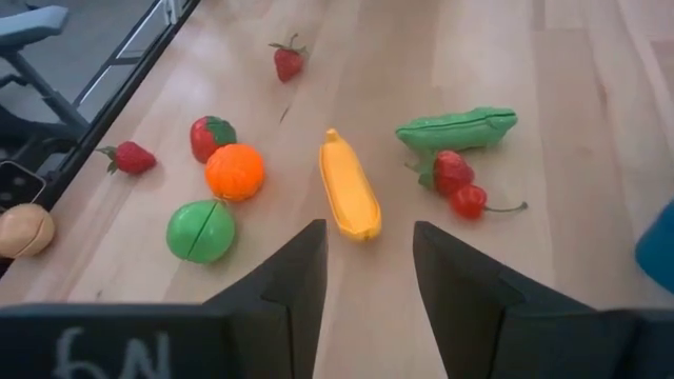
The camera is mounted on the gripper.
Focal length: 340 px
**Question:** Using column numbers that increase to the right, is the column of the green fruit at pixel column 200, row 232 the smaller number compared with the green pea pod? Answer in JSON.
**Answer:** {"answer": "yes"}

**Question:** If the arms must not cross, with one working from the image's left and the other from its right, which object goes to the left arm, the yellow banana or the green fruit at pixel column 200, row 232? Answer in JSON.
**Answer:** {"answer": "the green fruit"}

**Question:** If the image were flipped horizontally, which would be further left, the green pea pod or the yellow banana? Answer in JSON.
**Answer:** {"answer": "the green pea pod"}

